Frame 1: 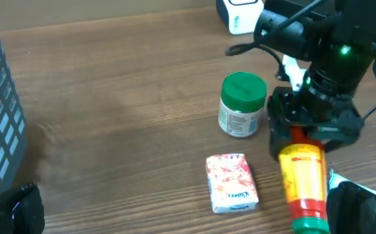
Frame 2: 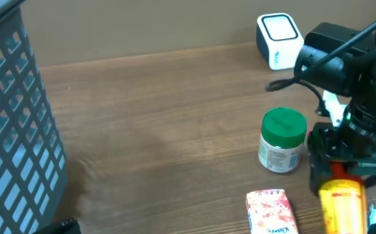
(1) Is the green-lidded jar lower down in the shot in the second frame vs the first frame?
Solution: yes
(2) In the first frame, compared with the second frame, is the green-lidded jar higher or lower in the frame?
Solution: higher
